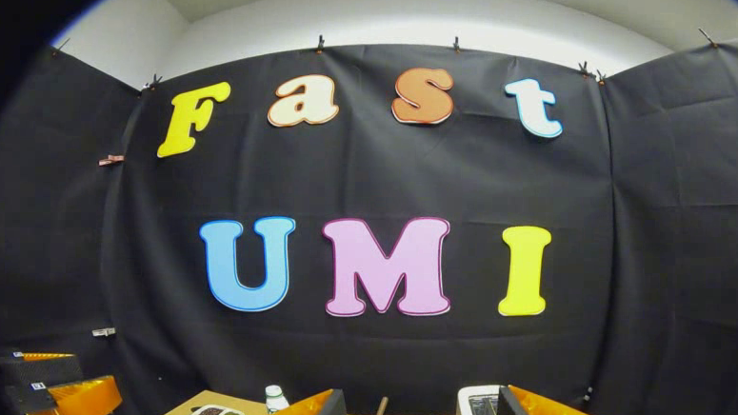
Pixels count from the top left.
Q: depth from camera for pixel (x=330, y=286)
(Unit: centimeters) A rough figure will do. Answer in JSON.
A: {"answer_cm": 97}
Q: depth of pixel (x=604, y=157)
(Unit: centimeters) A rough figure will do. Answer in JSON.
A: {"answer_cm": 96}
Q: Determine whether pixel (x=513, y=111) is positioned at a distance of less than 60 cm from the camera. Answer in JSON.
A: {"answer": false}
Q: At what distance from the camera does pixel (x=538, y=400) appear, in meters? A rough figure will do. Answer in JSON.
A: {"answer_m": 0.09}
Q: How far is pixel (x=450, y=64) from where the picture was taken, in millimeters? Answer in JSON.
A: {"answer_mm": 1116}
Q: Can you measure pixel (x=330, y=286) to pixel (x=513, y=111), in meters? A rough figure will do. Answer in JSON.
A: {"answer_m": 0.98}
